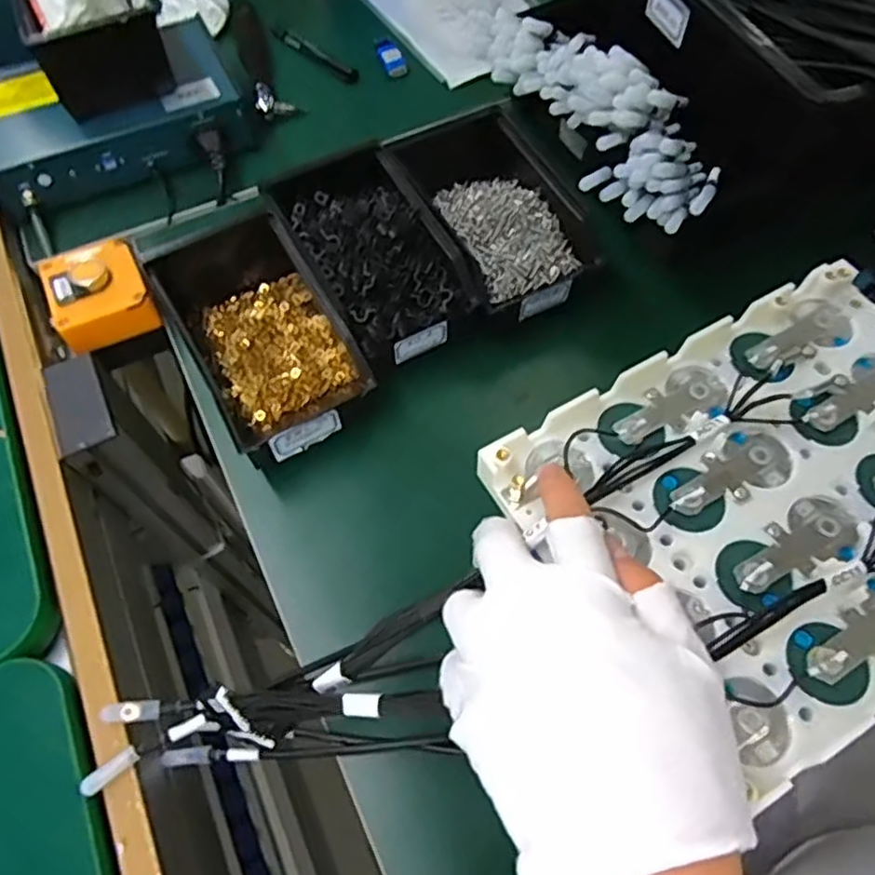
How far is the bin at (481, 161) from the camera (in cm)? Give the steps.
Endpoints: (441, 124), (563, 302)
True span ≈ 17.6 cm
Span in the image = sqrt((563 - 441)^2 + (302 - 124)^2) = 216 px
Focal length ≈ 670 px
Depth = focal length * true span / span in the image = 670 * 17.6 / 216 = 54.6 cm
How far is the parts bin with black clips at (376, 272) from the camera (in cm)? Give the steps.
Endpoints: (284, 182), (395, 362)
True span ≈ 16.4 cm
Span in the image = sqrt((395 - 284)^2 + (362 - 182)^2) = 211 px
Depth = focal length * true span / span in the image = 670 * 16.4 / 211 = 52.1 cm
